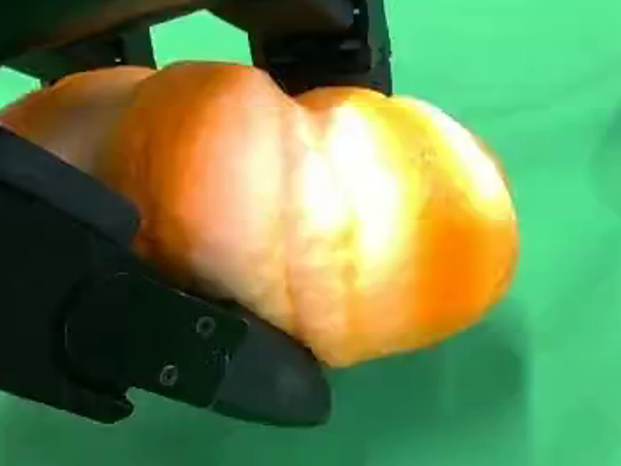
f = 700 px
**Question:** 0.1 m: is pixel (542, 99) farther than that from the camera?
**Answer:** Yes

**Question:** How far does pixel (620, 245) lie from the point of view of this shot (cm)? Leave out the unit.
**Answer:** 18

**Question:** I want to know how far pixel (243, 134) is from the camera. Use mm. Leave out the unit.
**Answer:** 99

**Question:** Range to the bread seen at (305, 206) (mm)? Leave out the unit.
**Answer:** 101

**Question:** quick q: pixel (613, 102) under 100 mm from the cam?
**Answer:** No

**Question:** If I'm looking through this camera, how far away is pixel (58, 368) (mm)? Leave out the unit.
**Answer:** 85

